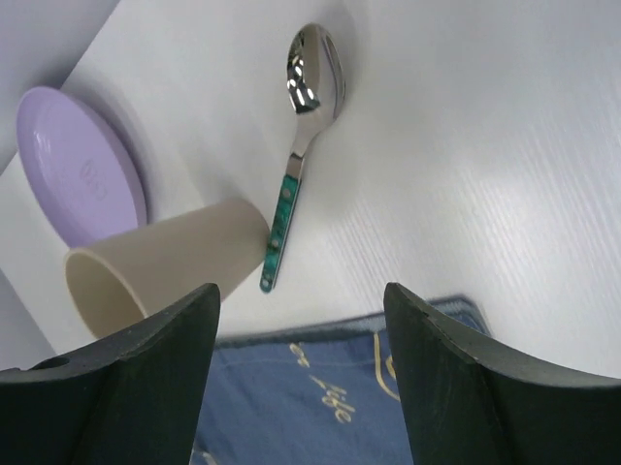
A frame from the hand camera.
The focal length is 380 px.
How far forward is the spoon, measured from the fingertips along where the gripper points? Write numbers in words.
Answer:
twelve centimetres
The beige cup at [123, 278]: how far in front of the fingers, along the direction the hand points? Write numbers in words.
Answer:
three centimetres
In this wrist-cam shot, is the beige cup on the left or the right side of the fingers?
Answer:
left
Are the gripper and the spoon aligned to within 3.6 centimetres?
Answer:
yep
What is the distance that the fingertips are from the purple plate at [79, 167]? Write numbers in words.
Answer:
thirty-eight centimetres
